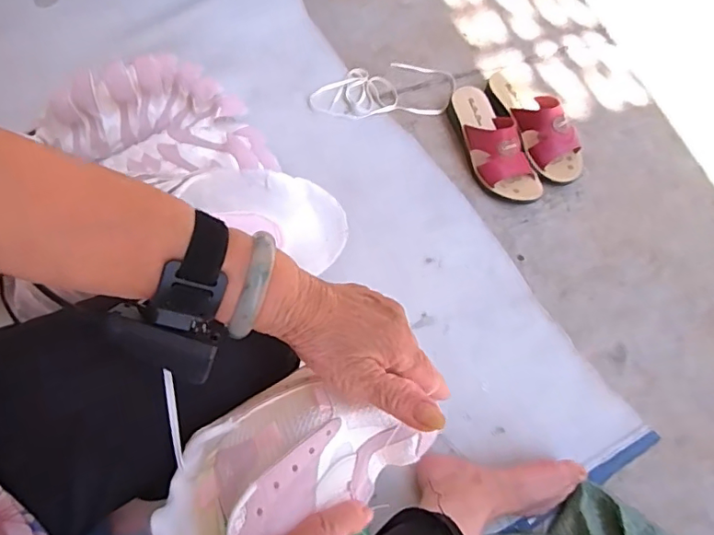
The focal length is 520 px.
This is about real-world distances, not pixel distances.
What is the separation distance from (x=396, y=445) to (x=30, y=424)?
0.24 m

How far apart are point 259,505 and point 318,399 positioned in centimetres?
7.6

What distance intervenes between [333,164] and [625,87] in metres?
0.54

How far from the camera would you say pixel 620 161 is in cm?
95.7

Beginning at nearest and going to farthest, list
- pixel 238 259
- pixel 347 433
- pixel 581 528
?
pixel 238 259
pixel 347 433
pixel 581 528

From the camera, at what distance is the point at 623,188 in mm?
941

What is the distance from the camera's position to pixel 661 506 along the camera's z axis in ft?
2.52

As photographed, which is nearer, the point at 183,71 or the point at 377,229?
the point at 183,71

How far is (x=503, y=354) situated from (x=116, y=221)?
0.65 meters

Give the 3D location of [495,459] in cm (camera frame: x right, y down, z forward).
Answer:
(17.5, 25.4, 75.9)

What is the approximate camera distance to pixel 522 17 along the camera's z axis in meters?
1.05

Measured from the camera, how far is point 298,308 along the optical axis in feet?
0.99

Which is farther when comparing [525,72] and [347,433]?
[525,72]

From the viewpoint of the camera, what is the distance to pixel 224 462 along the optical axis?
360 mm

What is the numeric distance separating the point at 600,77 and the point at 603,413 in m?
0.60

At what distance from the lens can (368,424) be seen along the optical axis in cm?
35.9

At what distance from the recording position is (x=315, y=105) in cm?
92.5

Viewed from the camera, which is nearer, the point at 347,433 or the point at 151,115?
the point at 347,433

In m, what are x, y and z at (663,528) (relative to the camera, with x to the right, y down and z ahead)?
(0.373, 0.324, 0.755)

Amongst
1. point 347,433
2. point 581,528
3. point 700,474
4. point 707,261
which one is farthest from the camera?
point 707,261

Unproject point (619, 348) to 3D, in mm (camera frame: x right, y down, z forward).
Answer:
(366, 113, 843)

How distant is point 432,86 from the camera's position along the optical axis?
96.7cm

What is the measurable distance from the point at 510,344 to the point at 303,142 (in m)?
0.47
